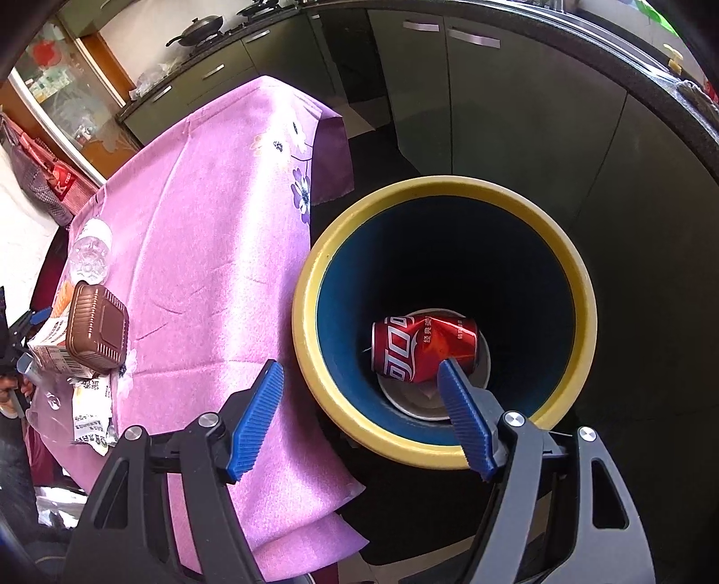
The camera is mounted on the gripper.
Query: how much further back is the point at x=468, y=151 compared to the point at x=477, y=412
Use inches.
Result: 20.4
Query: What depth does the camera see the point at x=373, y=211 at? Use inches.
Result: 9.4
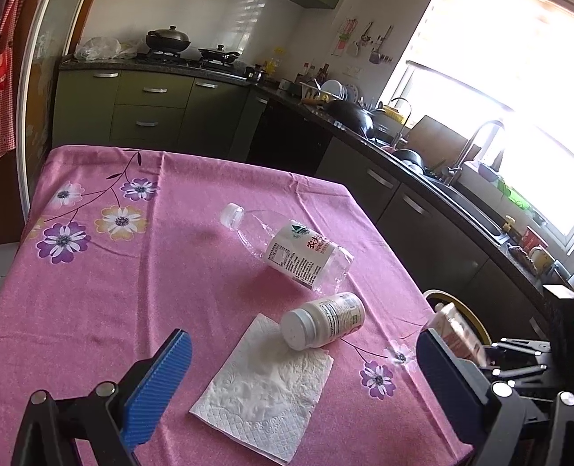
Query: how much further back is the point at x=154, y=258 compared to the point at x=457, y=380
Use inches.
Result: 8.5
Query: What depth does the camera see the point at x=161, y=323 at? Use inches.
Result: 8.8
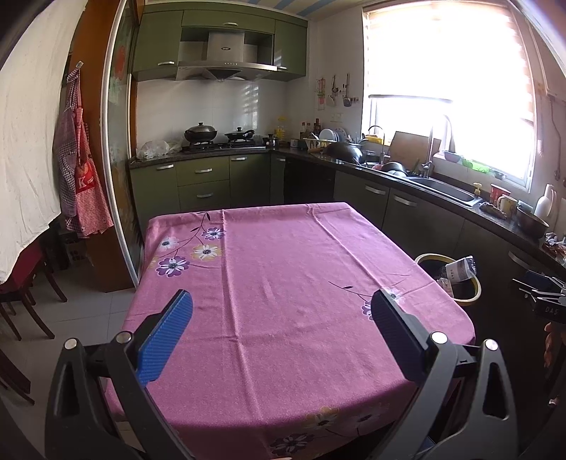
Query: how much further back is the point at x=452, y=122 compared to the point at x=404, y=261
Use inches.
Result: 14.2
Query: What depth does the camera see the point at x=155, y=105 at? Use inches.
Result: 64.0
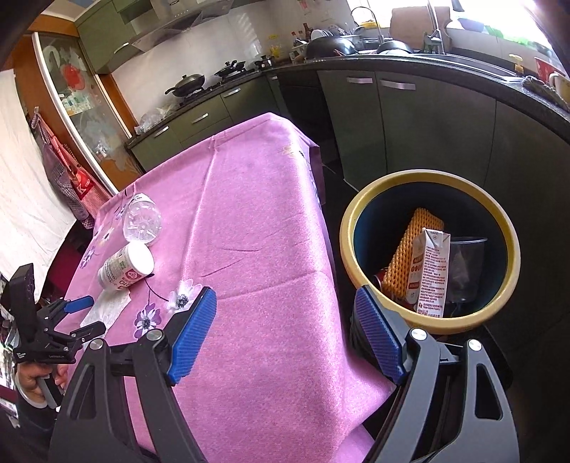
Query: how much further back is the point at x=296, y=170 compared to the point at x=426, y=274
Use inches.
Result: 2.9
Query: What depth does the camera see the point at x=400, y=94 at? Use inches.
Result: 18.3
